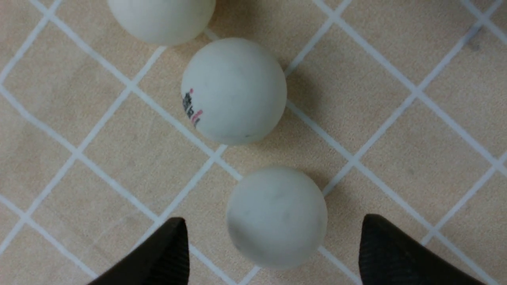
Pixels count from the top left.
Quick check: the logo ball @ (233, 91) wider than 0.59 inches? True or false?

true

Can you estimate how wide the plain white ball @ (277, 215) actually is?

3.9 centimetres

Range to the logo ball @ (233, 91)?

11.9 centimetres

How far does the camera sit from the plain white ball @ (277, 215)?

12.8 centimetres

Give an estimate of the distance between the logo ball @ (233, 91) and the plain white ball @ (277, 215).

4.6 centimetres

